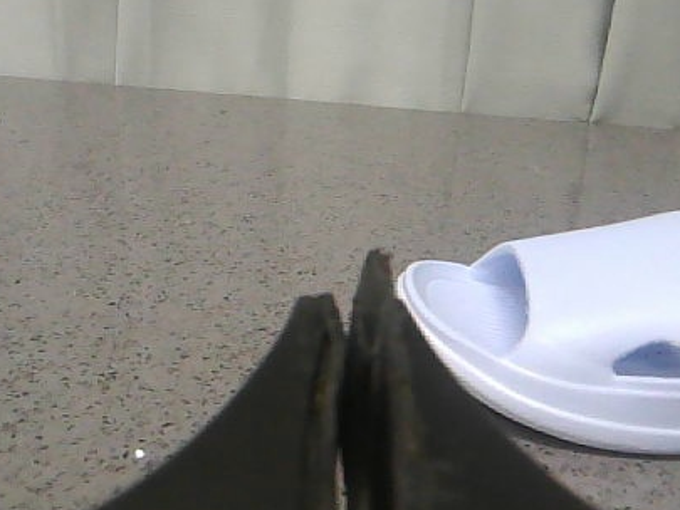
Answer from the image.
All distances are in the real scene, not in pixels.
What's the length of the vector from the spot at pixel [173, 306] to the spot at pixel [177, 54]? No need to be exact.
About 430 millimeters
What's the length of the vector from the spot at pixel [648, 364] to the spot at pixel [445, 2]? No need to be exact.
About 487 millimeters
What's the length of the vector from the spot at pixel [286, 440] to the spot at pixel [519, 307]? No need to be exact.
About 268 millimeters
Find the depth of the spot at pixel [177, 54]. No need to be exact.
About 738 millimeters
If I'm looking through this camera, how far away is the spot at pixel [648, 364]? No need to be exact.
About 290 millimeters
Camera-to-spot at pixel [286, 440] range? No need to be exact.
About 80 millimeters
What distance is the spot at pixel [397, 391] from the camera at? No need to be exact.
About 93 millimeters
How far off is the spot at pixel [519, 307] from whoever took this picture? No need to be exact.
About 337 millimeters
